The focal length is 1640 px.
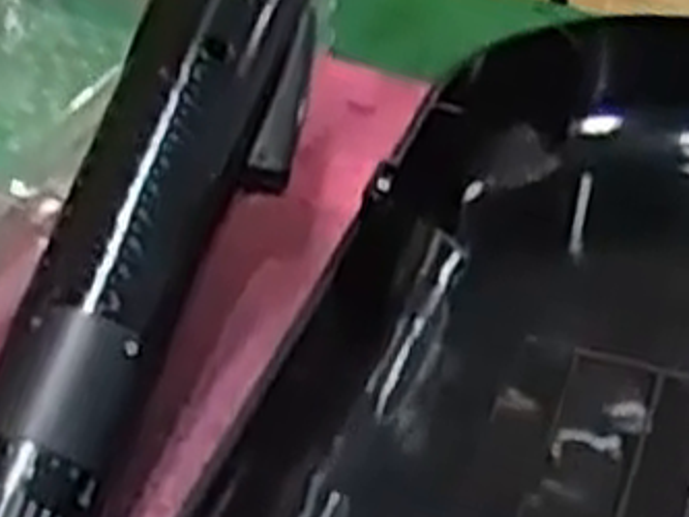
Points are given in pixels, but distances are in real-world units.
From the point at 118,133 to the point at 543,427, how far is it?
121 mm

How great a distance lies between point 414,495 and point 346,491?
1.7cm

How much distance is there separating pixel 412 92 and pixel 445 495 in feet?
0.537

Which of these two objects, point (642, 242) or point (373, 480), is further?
point (642, 242)

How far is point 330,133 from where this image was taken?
0.485 m

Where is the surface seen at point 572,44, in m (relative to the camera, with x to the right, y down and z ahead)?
(0.063, -0.059, 0.451)

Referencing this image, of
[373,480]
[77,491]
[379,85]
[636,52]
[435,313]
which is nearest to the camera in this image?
[77,491]

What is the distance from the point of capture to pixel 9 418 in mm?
334

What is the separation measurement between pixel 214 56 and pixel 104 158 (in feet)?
0.122

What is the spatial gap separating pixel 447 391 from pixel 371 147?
0.111 metres

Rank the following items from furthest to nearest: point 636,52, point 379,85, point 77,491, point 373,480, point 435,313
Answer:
1. point 379,85
2. point 636,52
3. point 435,313
4. point 373,480
5. point 77,491

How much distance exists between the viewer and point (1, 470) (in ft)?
1.076

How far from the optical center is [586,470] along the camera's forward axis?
1.253 ft

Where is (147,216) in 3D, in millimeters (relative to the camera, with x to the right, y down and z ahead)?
(-43, -9, 363)

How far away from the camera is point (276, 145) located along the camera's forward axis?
395 mm

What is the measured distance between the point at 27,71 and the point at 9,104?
0.020 meters

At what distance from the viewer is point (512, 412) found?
15.40 inches

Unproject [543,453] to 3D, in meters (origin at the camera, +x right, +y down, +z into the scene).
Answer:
(0.047, 0.046, 0.385)

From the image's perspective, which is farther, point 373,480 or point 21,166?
point 21,166

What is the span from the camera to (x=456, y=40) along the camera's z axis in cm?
55.8

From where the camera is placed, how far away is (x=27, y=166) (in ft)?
1.502

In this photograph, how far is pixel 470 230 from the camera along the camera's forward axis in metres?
0.434
